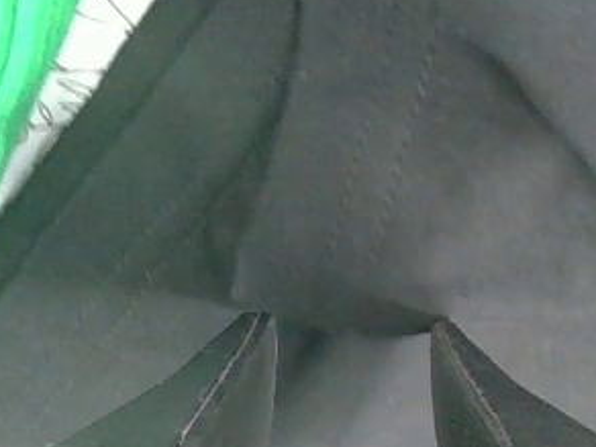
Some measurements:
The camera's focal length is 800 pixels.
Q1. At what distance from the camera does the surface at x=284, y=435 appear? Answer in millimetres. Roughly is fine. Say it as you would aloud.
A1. one hundred eighty-two millimetres

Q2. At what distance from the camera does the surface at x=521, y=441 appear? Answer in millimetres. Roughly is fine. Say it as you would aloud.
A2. eighty-six millimetres

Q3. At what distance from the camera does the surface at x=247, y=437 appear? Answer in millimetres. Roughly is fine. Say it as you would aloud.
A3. one hundred twenty-six millimetres

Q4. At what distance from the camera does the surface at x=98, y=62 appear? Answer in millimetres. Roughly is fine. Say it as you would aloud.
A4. one hundred thirty-one millimetres

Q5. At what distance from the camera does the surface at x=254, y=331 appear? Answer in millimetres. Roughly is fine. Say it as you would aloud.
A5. one hundred thirty-eight millimetres

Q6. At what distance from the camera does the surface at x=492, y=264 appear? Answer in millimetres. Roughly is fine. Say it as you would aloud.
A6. one hundred fifty-four millimetres

